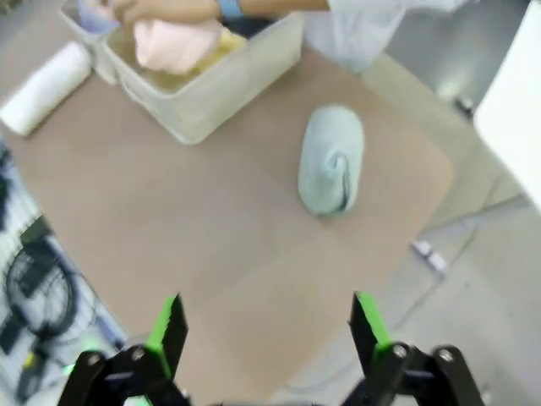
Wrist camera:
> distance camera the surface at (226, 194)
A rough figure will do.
around 47 centimeters
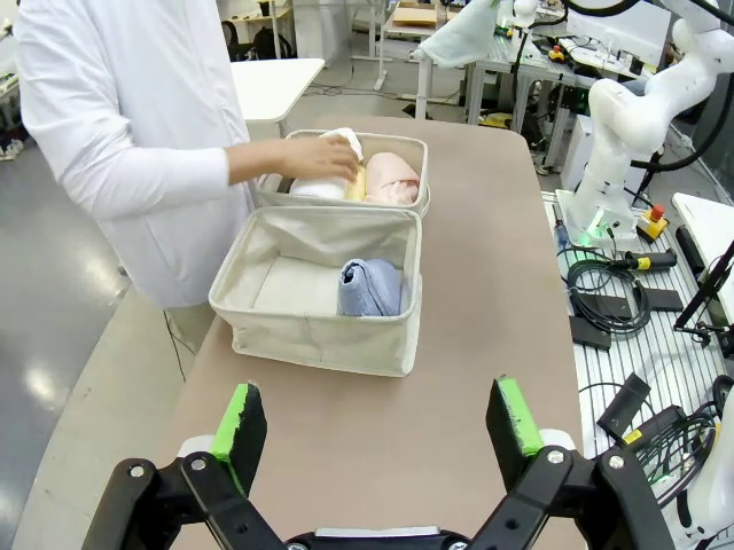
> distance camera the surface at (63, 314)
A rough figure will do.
around 176 centimeters
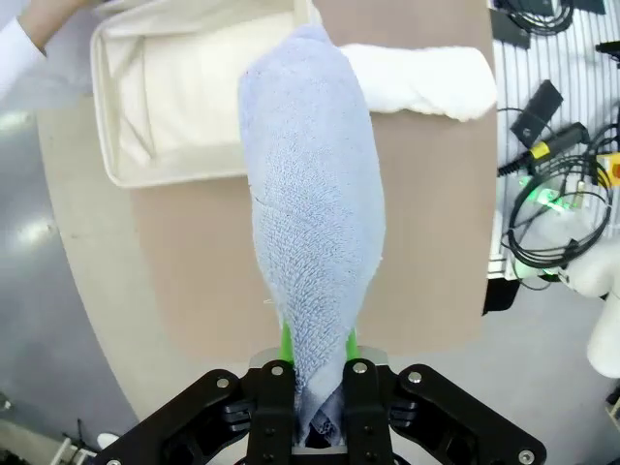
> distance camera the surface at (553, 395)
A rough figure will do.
around 190 centimeters
